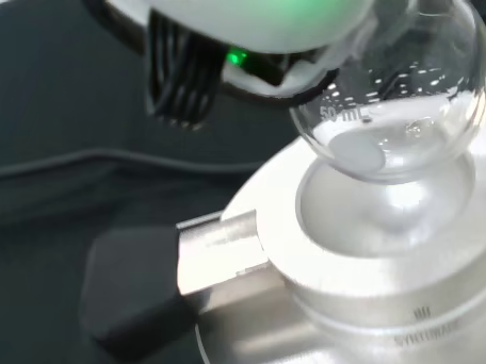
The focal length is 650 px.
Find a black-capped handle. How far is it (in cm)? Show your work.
Pixel: (134, 309)
Edges: (81, 304), (177, 284)
Apparent size = √((177 − 81)² + (304 − 284)²) = 98 px
Real size ≈ 2.9 cm
Depth = focal length × real size / apparent size = 650 × 2.9 / 98 = 19.2 cm
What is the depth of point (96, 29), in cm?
54.5
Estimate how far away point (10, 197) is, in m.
0.43
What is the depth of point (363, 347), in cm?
18.5
